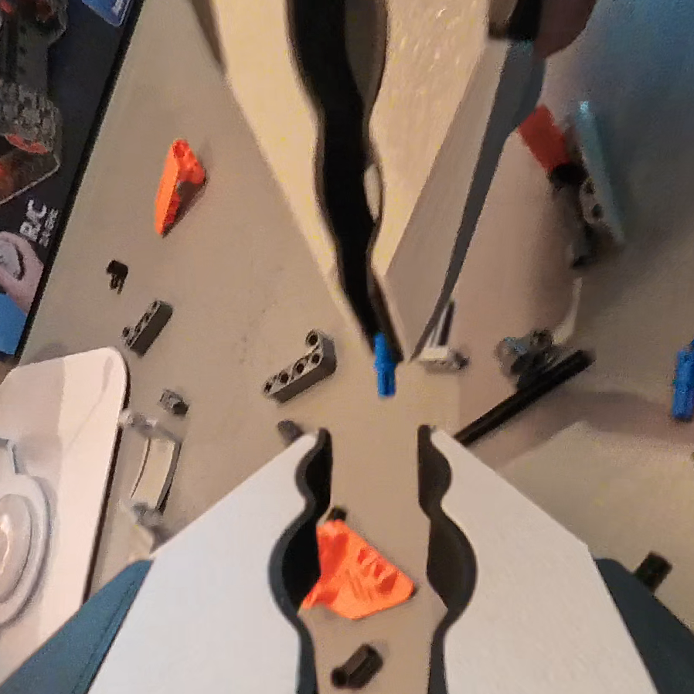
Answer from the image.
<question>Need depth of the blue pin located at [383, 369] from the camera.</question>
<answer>149 mm.</answer>
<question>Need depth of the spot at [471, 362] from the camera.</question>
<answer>192 mm.</answer>
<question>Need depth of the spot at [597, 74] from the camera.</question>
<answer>203 mm.</answer>
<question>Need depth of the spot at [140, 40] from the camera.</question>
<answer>453 mm.</answer>
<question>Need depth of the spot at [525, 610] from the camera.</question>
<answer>77 mm.</answer>
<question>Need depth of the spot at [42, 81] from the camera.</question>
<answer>431 mm.</answer>
